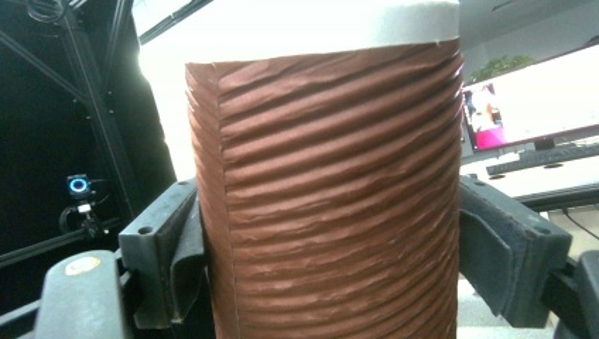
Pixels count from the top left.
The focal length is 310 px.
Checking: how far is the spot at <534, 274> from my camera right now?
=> 6.7 cm
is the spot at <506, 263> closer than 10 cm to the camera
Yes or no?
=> yes
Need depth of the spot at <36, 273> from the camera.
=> 113.7 cm
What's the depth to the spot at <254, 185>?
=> 5.9 cm
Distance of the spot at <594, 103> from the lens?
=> 128.5 cm
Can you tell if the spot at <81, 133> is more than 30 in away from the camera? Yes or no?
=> yes
